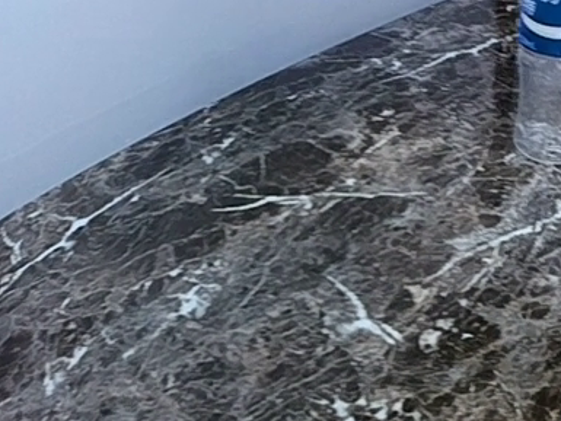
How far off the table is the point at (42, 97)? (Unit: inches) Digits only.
3.2
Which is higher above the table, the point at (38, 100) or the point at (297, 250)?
point at (38, 100)
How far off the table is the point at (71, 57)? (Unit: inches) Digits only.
4.2
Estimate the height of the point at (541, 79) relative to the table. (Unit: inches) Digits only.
3.0
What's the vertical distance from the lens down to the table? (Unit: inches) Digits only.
10.0
